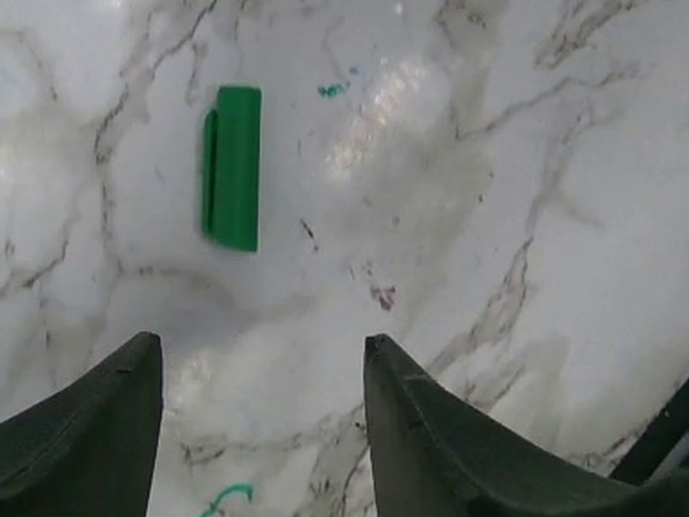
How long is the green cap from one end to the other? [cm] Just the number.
4.1
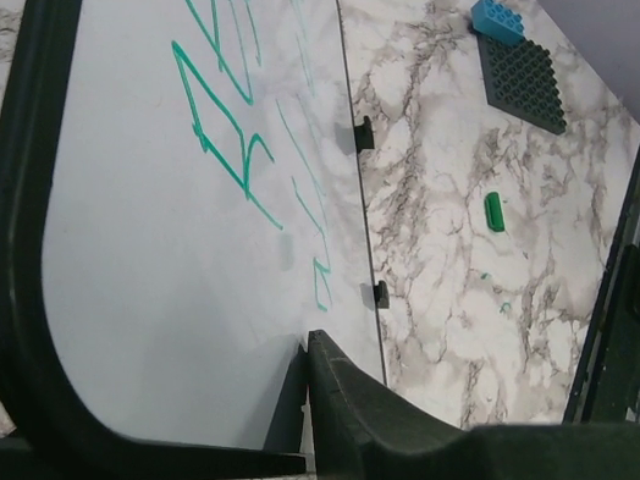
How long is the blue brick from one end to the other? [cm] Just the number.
7.0
